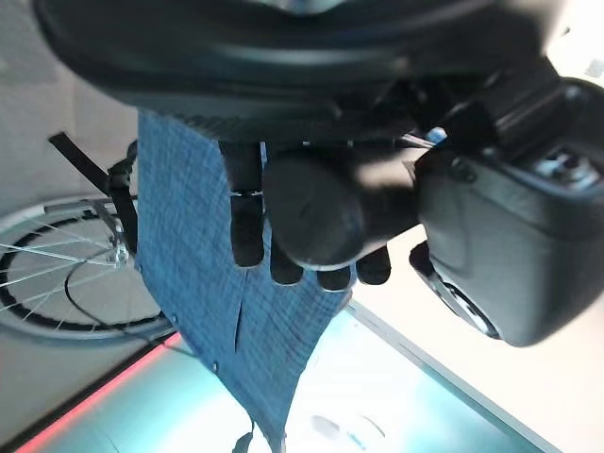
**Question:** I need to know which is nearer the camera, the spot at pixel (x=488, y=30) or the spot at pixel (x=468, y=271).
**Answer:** The spot at pixel (x=488, y=30).

